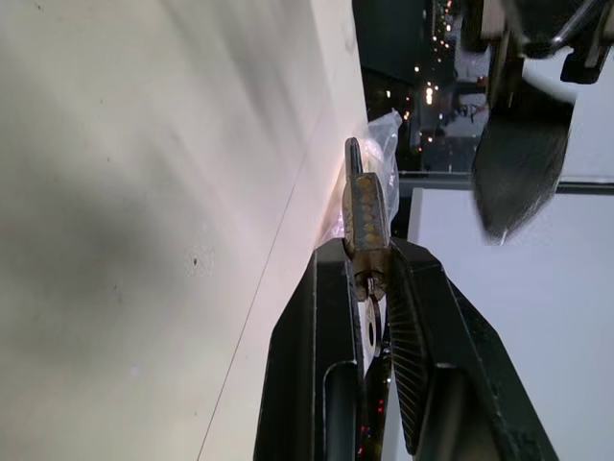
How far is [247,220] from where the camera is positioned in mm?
272

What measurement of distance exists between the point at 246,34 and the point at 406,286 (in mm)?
237

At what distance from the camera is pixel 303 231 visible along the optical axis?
0.39 meters

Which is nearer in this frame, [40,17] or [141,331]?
[40,17]

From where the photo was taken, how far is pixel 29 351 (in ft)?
0.39

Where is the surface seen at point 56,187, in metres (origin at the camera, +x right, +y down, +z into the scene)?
(-0.082, -0.014, 0.125)

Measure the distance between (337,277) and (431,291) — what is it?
18 mm

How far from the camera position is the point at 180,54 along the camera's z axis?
0.616 feet

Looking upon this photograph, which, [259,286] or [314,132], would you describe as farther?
[314,132]

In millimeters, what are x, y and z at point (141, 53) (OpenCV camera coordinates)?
(-69, -76, 161)

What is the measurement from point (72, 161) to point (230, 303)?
14.5 centimetres

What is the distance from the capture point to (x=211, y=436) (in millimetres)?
234

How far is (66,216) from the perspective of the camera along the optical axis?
129mm

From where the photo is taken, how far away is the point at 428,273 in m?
0.07

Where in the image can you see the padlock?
[366,216]

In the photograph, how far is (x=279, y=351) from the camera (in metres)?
0.06

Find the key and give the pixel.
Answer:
(371, 331)

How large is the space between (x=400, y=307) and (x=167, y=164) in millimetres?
145

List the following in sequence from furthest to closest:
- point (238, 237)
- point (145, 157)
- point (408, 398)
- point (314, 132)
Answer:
1. point (314, 132)
2. point (238, 237)
3. point (145, 157)
4. point (408, 398)
